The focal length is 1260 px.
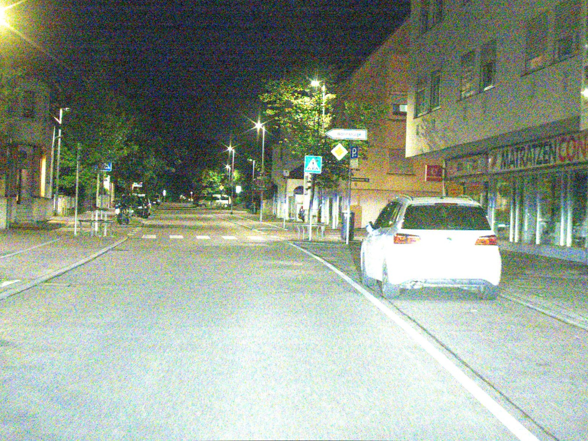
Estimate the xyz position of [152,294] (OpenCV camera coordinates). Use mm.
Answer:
(-2255, 1172, 20072)

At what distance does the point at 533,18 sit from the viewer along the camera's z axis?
104 feet

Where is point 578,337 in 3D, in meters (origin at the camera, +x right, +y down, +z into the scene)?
(3.26, 1.34, 14.47)

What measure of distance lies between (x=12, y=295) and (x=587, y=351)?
938 centimetres

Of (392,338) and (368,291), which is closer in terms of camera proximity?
(392,338)

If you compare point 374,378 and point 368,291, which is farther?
point 368,291

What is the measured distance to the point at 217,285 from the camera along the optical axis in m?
22.3

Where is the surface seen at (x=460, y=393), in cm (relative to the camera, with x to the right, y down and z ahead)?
(135, 139, 1023)

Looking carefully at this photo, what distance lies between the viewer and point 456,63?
133 ft

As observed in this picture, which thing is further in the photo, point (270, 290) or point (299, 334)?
point (270, 290)

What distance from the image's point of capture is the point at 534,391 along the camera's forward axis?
1042 cm

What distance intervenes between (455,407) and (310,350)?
3.73 meters

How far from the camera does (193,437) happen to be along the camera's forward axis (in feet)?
27.0

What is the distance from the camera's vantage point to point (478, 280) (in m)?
18.5

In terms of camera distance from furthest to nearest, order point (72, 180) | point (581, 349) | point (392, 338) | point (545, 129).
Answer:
point (72, 180) > point (545, 129) > point (392, 338) > point (581, 349)

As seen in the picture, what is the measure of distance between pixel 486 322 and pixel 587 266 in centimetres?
1403

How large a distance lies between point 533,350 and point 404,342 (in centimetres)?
139

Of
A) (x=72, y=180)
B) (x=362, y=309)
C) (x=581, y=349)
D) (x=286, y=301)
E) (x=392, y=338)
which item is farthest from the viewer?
(x=72, y=180)

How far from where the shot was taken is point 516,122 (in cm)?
3295

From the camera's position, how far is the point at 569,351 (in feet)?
42.9

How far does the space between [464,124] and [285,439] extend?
31591 millimetres

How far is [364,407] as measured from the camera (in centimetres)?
952

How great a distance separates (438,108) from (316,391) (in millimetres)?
33415
